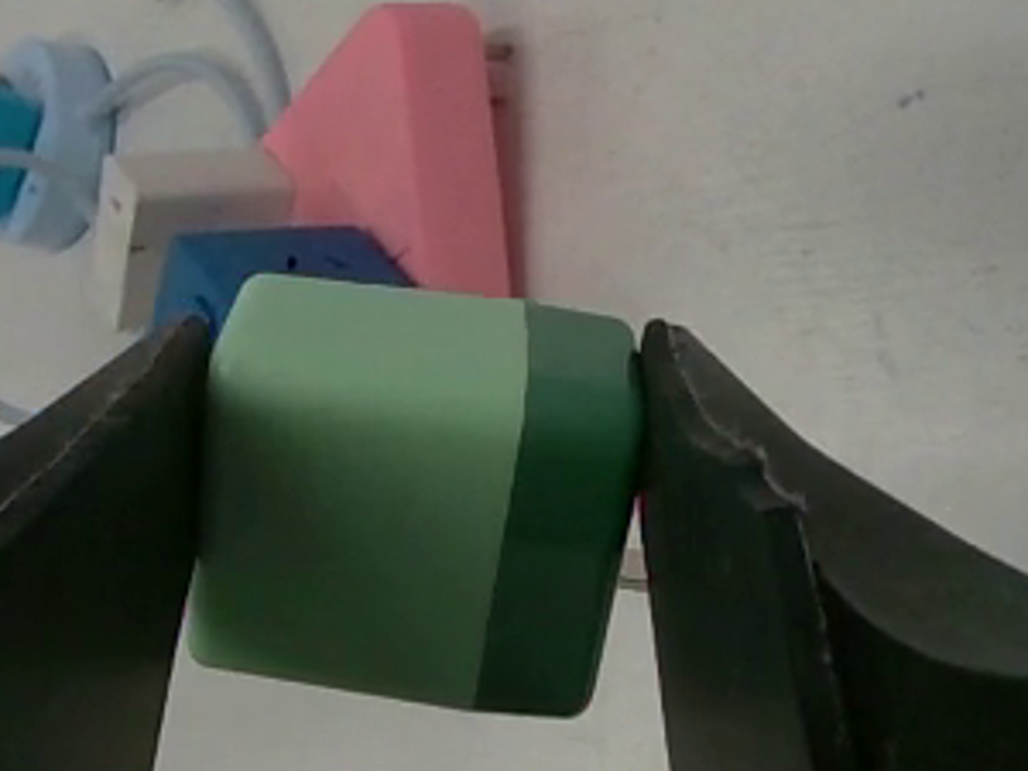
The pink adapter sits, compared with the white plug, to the right in the photo.
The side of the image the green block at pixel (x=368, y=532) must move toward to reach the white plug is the left.
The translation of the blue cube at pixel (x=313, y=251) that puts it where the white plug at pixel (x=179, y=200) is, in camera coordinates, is 4.6 centimeters to the left, 1.5 centimeters up and 3.5 centimeters forward.
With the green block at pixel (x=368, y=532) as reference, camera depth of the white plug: farther.
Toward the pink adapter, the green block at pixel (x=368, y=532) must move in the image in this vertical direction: up.
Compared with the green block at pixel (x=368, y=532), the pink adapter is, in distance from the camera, farther.
